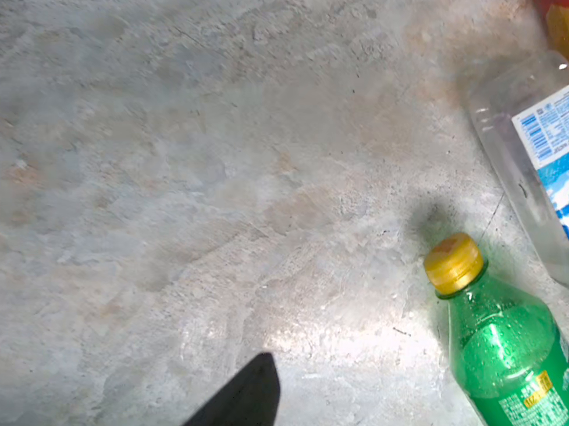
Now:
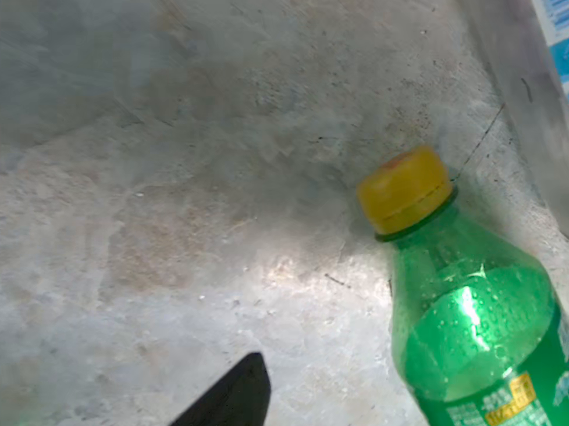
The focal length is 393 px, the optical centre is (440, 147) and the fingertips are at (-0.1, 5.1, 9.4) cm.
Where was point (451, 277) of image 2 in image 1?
[481, 318]
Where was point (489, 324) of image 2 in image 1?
[516, 344]
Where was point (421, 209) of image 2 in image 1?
[469, 276]
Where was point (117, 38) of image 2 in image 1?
[249, 181]
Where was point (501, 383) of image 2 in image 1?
[530, 379]
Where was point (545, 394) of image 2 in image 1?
[557, 383]
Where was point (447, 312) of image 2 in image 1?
[481, 342]
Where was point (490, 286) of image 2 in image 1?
[507, 321]
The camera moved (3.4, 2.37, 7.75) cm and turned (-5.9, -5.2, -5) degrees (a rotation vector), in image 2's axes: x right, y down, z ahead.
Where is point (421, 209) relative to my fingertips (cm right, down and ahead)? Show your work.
Same point in image 1: (469, 276)
Lens distortion: small
Without the rotation = (469, 276) rotated by (5.9, 5.2, 5) degrees = (494, 237)
Disparity in x = 494 - 421 = 73 px
Pixels from centre = 494 - 440 = 54 px
Depth = (focal length * move right - pixels from centre * move ahead) / disparity = (393 * 3.4 - 54 * 7.75) / 73 = (1336.2 - 418.5) / 73 = 917.7 / 73 = 12.6 cm
Right of the camera = (x - centre x) * depth / focal length = (421 - 440) * 12.6 / 393 = -0.6 cm
Down from the camera = (y - centre y) * depth / focal length = (209 - 147) * 12.6 / 393 = 2.0 cm
From the fingertips = (right, down, depth) - fingertips = (-0.6, 2.0, 12.6) - (-0.1, 5.1, 9.4) = (-0.5, -3.1, 3.2) cm
If I closed now, would that point be between the fingertips? no
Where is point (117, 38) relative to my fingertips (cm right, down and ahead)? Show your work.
Same point in image 1: (249, 181)
Lens distortion: small
Without the rotation = (249, 181) rotated by (5.9, 5.2, 5) degrees = (291, 125)
Disparity in x = 291 - 117 = 174 px
Pixels from centre = 291 - 440 = -149 px
Depth = (focal length * move right - pixels from centre * move ahead) / disparity = (393 * 3.4 - (-149) * 7.75) / 174 = (1336.2 - (-1154.75)) / 174 = 2490.95 / 174 = 14.3 cm
Right of the camera ≈ -11.8 cm
Down from the camera ≈ -3.7 cm
From the fingertips = (right, down, depth) - fingertips = (-11.8, -3.7, 14.3) - (-0.1, 5.1, 9.4) = (-11.7, -8.8, 4.9) cm
If I closed now, would that point be between the fingertips? no
